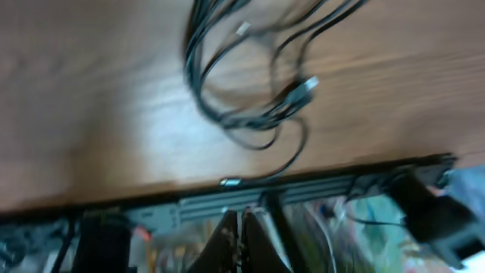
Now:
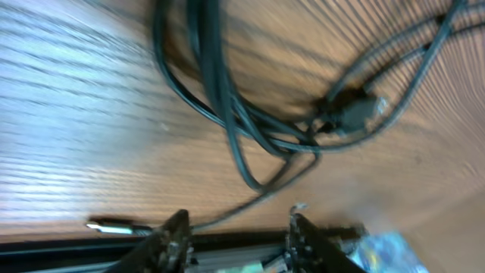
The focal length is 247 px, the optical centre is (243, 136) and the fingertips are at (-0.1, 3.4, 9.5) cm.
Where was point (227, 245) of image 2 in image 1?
[302, 180]
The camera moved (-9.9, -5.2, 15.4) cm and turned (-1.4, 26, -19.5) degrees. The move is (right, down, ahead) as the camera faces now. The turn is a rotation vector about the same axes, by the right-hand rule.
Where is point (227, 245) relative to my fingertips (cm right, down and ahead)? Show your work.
Same point in image 1: (302, 180)
Lens distortion: small
With the camera's turn undone = (302, 180) rotated by (1.4, -26, 19.5) degrees = (173, 172)
Parallax in y = 172 − 245 = -73 px
Pixels from centre = 172 − 136 = 36 px
Depth = (focal length × move down − pixels from centre × move ahead) / parallax = (247 × (-5.2) − 36 × 15.4) / (-73) = (-1284.4 − 554.4) / (-73) = -1838.8 / (-73) = 25.2 cm
Right of the camera = (x − centre x) × depth / focal length = (227 − 243) × 25.2 / 247 = -1.6 cm
Down from the camera = (y − centre y) × depth / focal length = (245 − 136) × 25.2 / 247 = 11.1 cm
From the fingertips = (right, down, depth) − fingertips = (-1.6, 11.1, 25.2) − (-0.1, 3.4, 9.5) = (-1.5, 7.7, 15.7) cm
If I closed now, would that point be between the fingertips? no
